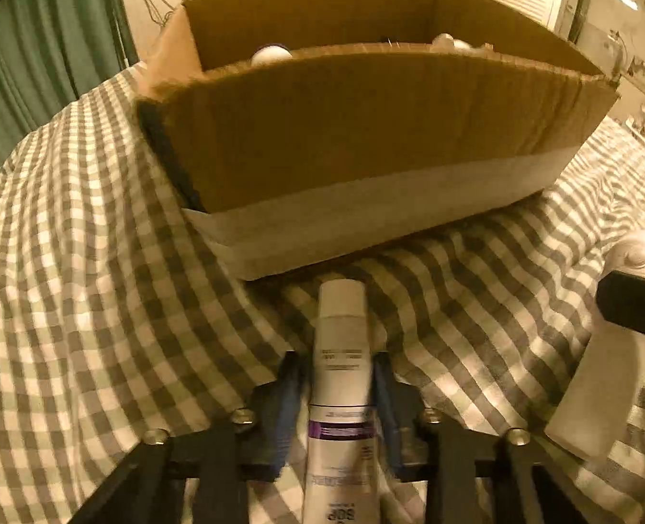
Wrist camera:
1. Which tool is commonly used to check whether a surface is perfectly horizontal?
A spirit level
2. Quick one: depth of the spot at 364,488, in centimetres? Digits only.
8.5
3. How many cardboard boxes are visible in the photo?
There is one cardboard box visible.
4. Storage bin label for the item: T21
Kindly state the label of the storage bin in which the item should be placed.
T21
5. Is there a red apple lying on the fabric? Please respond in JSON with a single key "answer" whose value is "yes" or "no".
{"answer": "no"}
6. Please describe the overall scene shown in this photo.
A brown cardboard box with an open top rests on a rumpled checkered cloth. In front of it, black gripper fingers are positioned on either side of a white tube with a purple band, and another white object lies at the right edge. A green curtain is visible in the upper left background.
